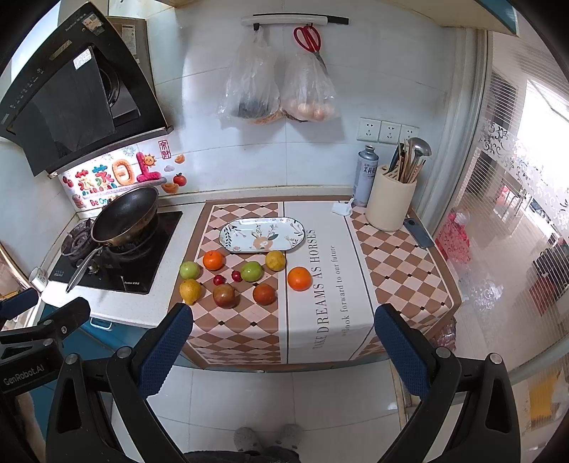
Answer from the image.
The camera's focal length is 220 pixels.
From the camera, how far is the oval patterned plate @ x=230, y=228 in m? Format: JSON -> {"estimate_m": 0.741}
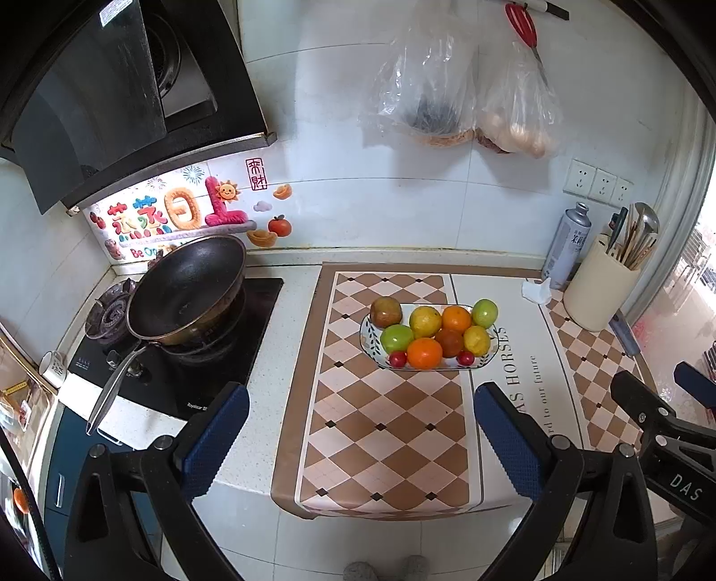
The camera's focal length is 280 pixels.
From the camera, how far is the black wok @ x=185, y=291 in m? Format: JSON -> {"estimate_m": 0.570}
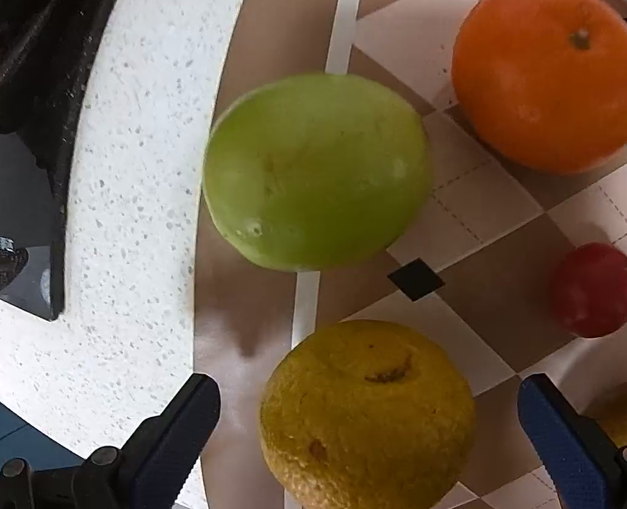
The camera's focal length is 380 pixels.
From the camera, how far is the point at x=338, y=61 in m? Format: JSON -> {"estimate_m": 0.125}
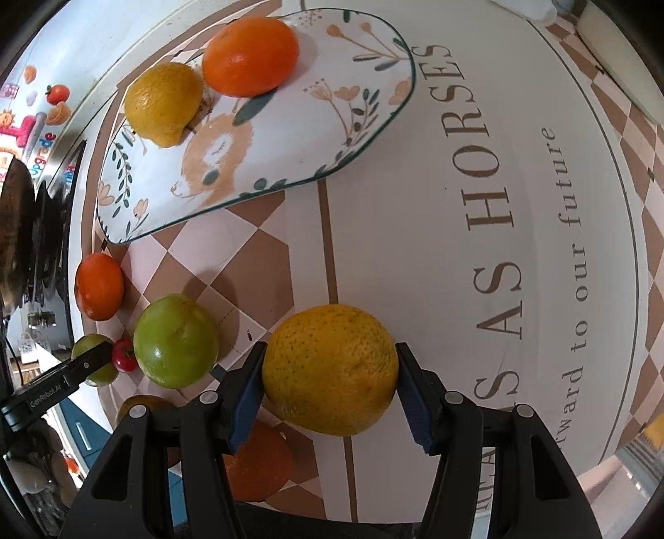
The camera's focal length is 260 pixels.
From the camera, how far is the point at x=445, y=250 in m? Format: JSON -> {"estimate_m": 0.118}
